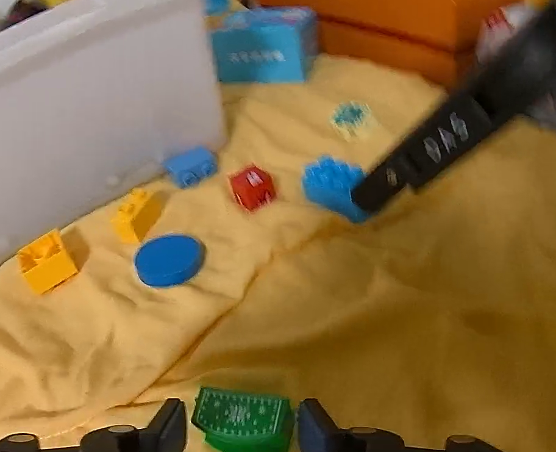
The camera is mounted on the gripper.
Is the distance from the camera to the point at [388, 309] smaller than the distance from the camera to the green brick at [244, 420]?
nope
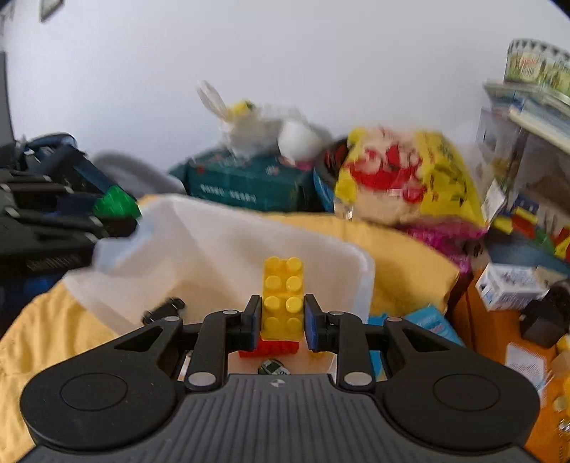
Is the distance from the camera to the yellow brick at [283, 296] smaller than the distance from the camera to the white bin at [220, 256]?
yep
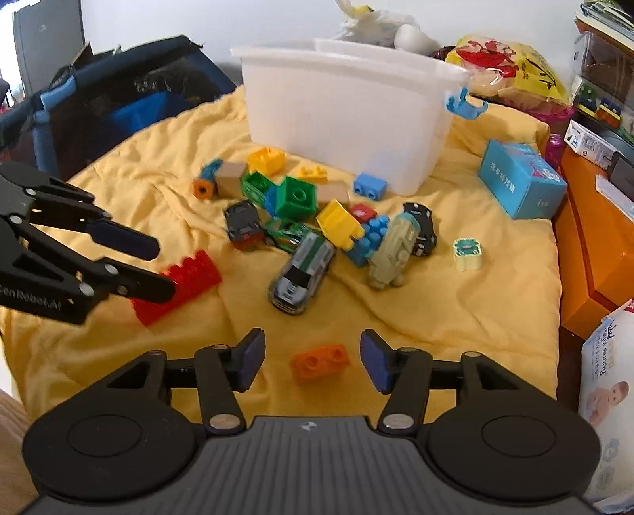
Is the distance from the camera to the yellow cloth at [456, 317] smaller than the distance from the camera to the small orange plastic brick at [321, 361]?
nope
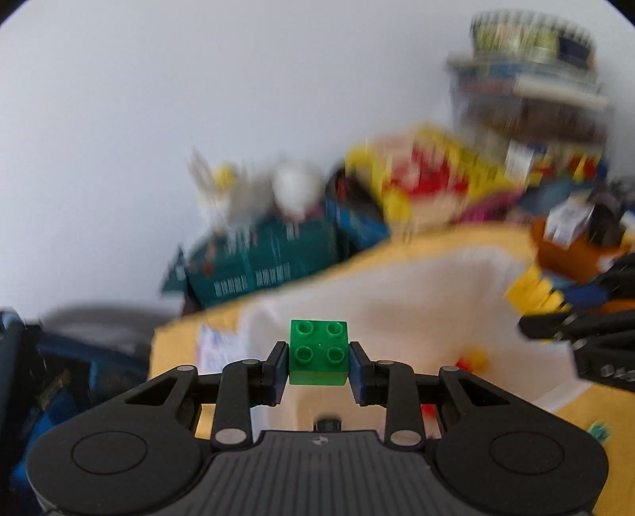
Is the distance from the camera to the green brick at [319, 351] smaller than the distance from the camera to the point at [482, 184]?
yep
